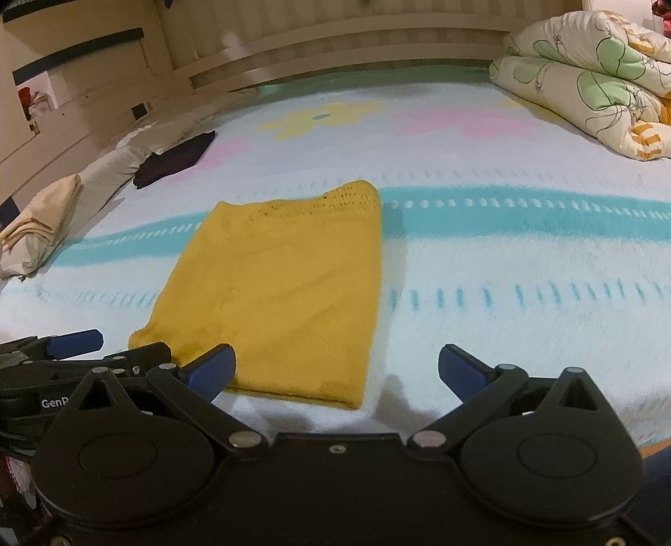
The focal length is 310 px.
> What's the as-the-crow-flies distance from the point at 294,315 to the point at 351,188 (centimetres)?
It comes to 15.9 cm.
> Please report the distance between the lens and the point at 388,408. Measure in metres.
Looks like 0.179 m.
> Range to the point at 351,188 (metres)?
The depth is 0.319 m.
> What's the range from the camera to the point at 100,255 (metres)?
About 0.425 m from the camera.
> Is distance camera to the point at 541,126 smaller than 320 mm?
no
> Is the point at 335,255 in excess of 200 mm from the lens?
yes
